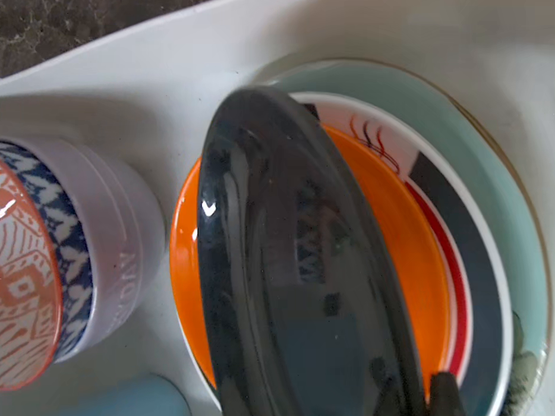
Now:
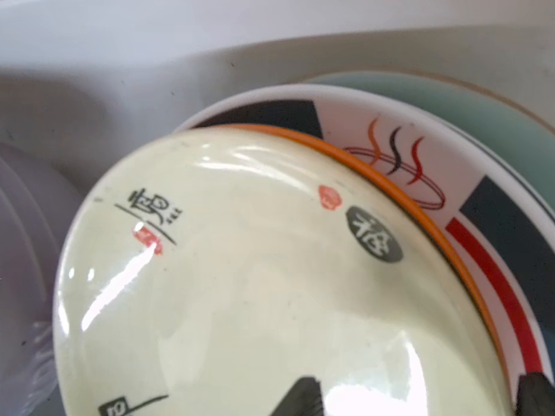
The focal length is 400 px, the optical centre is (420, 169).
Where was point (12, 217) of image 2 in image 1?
[103, 186]
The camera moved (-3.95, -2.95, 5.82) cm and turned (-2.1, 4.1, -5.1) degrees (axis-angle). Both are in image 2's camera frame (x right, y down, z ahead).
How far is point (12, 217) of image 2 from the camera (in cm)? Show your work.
Match in image 1: (103, 186)
Lens distortion: small
Corrected for the turn = (103, 186) rotated by (2.1, -4.1, 5.1) degrees = (54, 141)
Parallax in y = 141 − 217 = -76 px
Pixels from centre = 141 − 169 = -28 px
Depth = (focal length × move down − pixels from centre × move ahead) ÷ parallax = (400 × (-2.95) − (-28) × 5.82) ÷ (-76) = (-1180 − (-162.96)) ÷ (-76) = -1017.04 ÷ (-76) = 13.4 cm
